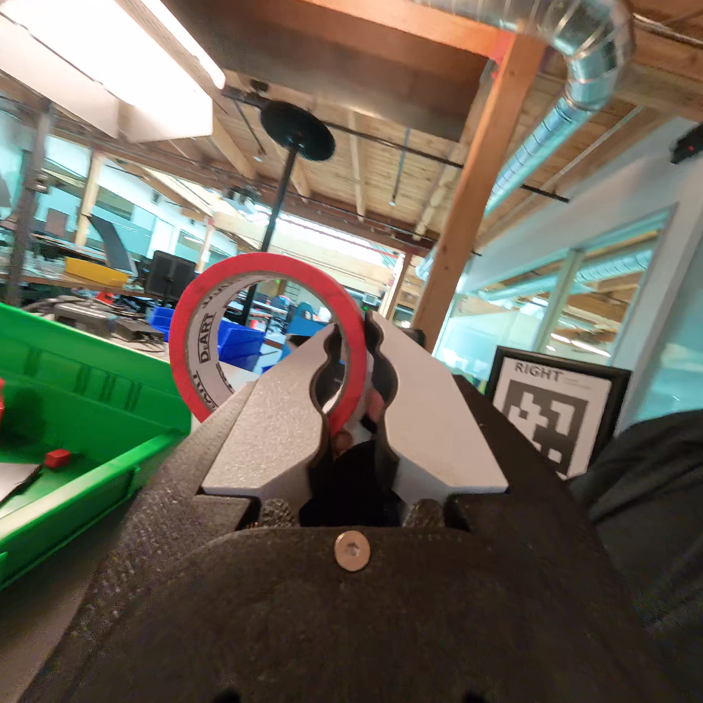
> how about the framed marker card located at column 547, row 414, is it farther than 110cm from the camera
No
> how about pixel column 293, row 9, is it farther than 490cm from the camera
No
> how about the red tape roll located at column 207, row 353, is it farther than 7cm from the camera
Yes
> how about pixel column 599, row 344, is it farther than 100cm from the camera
Yes
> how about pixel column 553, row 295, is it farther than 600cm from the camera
No
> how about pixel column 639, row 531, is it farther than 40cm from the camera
No
